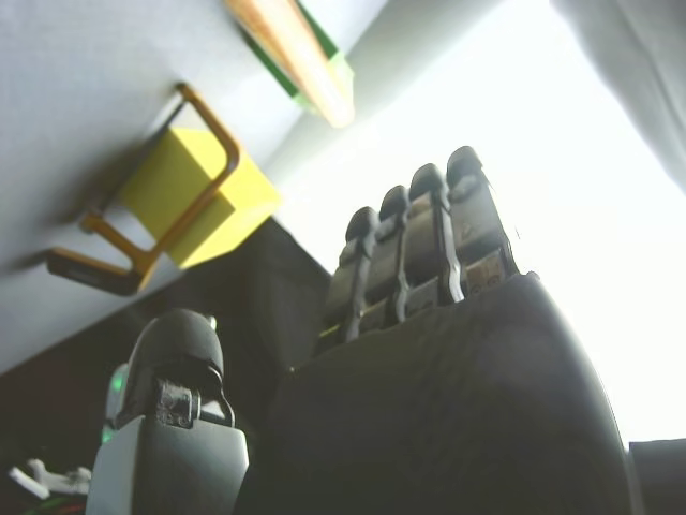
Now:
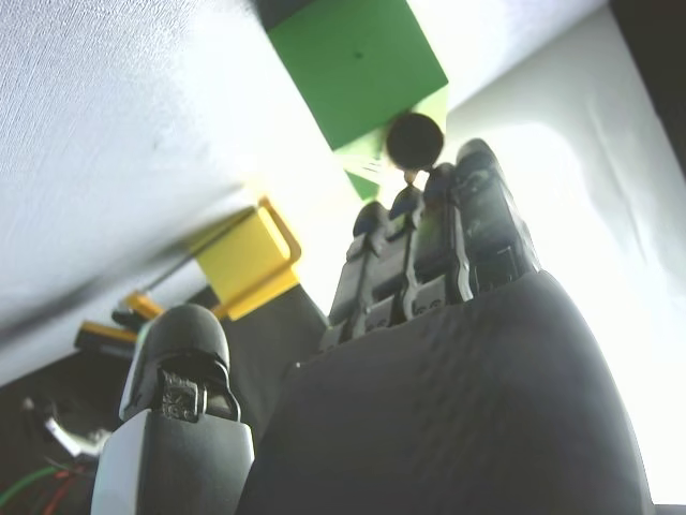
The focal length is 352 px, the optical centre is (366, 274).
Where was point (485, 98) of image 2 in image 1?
out of view
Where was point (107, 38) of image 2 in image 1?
out of view
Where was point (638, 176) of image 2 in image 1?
[658, 16]
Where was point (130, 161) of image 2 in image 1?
out of view
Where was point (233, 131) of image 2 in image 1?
out of view
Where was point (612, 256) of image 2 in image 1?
[638, 131]
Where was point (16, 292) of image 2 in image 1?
out of view
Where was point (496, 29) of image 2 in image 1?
out of view
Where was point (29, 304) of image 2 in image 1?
out of view
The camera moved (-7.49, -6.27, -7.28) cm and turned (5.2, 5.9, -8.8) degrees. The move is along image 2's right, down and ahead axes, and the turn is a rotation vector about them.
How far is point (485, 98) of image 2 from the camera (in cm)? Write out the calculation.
Match in image 1: out of view, so can't triangulate
Depth ≈ 56.4 cm
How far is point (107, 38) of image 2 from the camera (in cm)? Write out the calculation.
Match in image 1: out of view, so can't triangulate
Depth ≈ 11.3 cm
